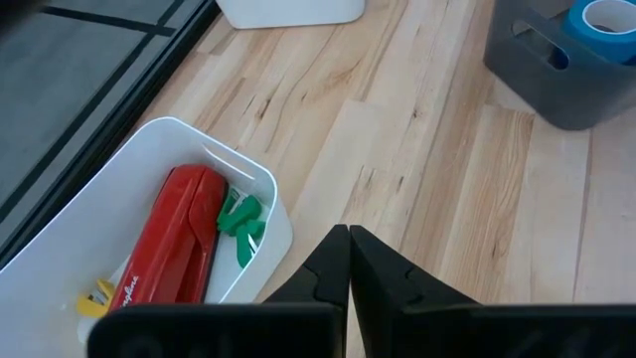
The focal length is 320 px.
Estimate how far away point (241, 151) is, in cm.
32.7
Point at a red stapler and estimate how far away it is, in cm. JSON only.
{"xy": [164, 278], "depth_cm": 22.4}
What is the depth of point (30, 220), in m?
0.311
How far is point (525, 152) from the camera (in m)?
0.277
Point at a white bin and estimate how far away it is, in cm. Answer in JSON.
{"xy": [76, 253], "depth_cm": 24.7}
